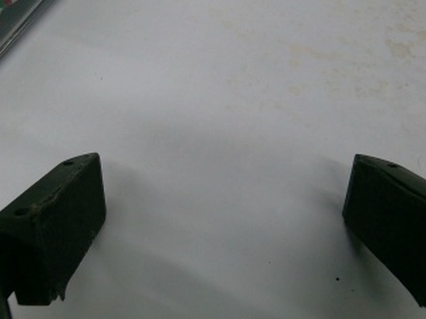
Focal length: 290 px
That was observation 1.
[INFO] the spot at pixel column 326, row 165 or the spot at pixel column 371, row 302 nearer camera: The spot at pixel column 371, row 302
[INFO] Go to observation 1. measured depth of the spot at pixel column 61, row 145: 12.4 cm
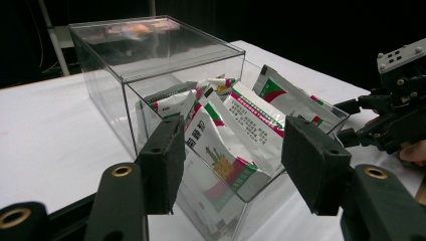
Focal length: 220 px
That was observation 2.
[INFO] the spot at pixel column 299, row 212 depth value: 29.0 cm
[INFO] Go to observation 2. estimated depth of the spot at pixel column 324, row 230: 27.1 cm
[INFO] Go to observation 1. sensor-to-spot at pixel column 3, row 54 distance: 14.3 cm
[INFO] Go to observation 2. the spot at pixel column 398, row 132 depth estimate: 29.5 cm
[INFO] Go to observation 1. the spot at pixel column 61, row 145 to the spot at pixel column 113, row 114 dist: 2.6 cm
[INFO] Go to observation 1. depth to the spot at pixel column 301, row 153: 12.7 cm
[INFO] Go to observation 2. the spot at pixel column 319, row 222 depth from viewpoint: 27.8 cm
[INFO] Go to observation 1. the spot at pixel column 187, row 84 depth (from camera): 14.0 cm
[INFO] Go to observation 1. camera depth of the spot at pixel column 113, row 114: 13.2 cm
